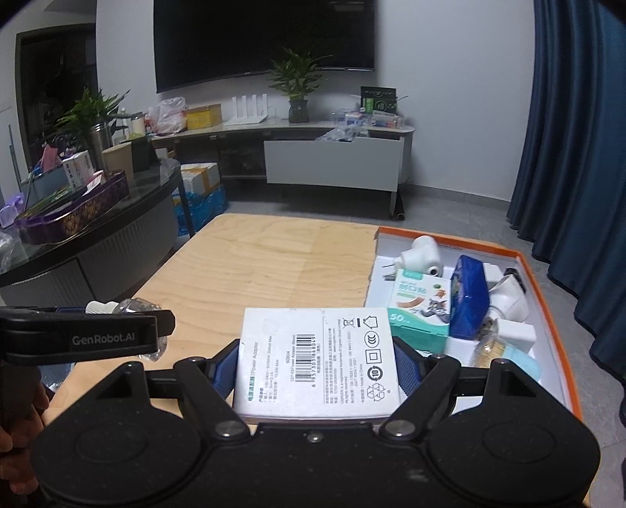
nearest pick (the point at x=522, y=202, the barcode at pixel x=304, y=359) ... The barcode at pixel x=304, y=359
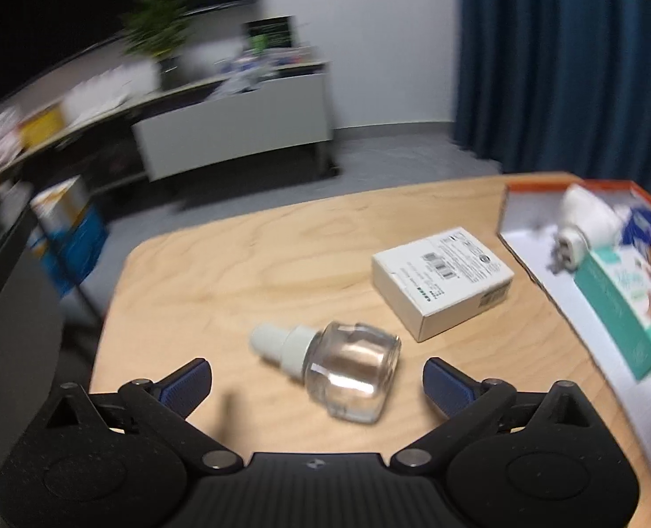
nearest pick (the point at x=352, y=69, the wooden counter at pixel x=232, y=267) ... The wooden counter at pixel x=232, y=267
